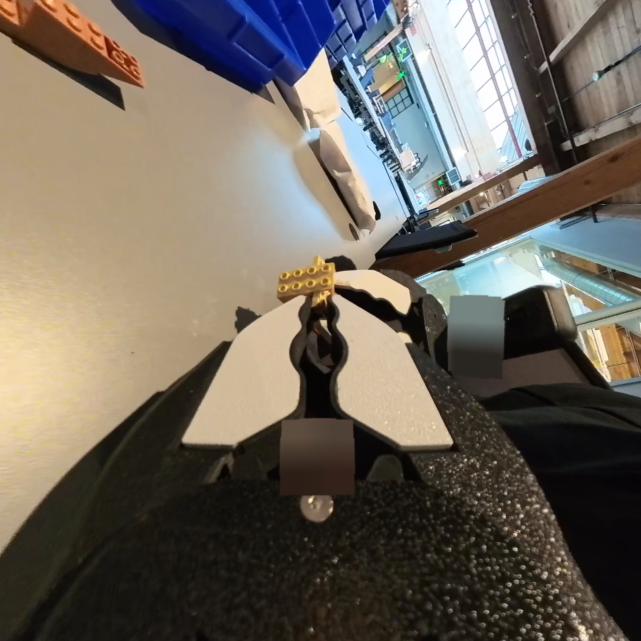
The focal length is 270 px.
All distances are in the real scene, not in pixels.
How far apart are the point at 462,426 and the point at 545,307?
163mm

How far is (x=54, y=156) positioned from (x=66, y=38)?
54 mm

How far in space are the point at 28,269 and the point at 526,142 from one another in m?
6.780

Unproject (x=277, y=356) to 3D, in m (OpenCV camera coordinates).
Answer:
(-0.014, 0.012, 0.088)

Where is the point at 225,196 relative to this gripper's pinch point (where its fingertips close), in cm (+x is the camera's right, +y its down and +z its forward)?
(-6.7, -7.8, 4.9)

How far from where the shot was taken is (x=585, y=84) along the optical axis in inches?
153.97

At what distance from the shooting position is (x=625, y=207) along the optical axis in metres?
3.999

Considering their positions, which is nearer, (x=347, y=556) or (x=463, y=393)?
(x=347, y=556)

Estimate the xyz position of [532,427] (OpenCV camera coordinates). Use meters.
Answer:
(0.206, 0.104, 0.261)

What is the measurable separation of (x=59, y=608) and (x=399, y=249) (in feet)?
2.906

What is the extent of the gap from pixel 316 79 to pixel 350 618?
55.9cm

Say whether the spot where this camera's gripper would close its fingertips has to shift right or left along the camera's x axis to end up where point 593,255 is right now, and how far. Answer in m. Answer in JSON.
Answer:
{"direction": "right", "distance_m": 3.389}

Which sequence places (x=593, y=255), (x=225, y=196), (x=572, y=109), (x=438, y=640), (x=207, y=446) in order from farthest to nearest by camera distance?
(x=572, y=109) → (x=593, y=255) → (x=225, y=196) → (x=207, y=446) → (x=438, y=640)

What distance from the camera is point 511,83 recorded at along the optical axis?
14.459ft

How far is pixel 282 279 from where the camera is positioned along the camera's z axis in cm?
14.7

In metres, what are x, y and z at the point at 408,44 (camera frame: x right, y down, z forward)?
(1.629, -5.091, 4.962)

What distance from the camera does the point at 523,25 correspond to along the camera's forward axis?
4057 millimetres

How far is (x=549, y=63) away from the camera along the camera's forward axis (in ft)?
12.892

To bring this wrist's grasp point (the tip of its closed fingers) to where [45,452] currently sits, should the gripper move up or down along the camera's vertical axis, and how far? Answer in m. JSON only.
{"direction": "down", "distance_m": 0.049}

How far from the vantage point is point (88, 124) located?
0.124 m

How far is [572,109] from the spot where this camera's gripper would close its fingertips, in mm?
6696

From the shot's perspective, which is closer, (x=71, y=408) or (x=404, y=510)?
(x=404, y=510)

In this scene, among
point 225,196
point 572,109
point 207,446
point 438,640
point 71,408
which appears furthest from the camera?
point 572,109

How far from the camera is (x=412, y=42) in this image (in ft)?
16.331

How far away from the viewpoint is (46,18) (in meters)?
0.107

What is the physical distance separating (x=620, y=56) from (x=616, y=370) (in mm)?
4201

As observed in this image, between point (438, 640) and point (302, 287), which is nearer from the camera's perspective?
point (438, 640)
